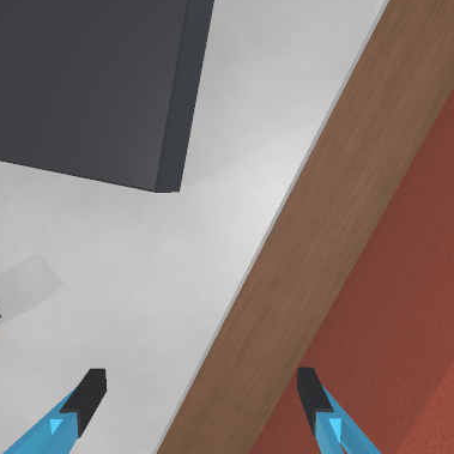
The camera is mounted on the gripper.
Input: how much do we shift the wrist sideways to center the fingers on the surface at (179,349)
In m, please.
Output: 0.013 m left.
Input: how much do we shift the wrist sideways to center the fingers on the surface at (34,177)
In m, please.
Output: 0.083 m left.
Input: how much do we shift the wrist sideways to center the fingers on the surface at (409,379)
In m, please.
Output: 0.262 m right.
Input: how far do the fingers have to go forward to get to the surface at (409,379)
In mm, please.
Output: 291 mm.
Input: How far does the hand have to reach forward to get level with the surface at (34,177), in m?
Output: 0.036 m.
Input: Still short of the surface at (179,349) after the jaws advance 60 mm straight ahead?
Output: No.
